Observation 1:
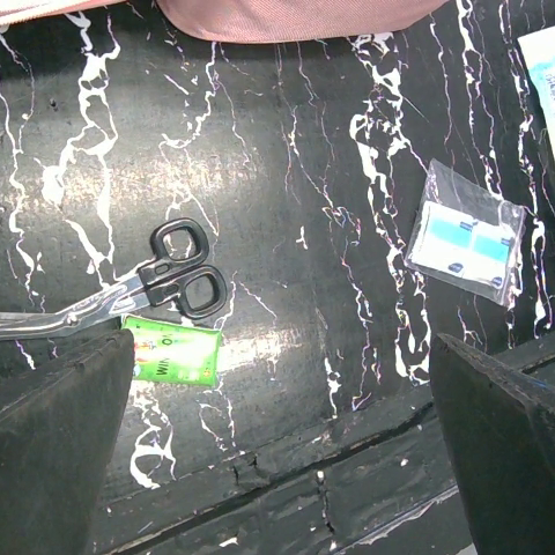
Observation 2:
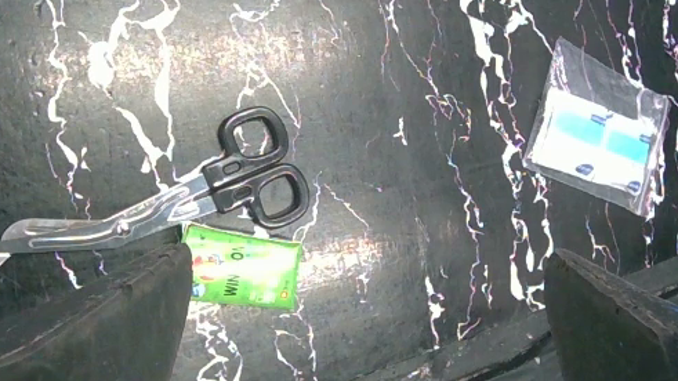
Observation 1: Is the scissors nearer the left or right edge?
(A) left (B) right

A

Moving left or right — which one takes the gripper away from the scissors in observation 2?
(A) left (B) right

B

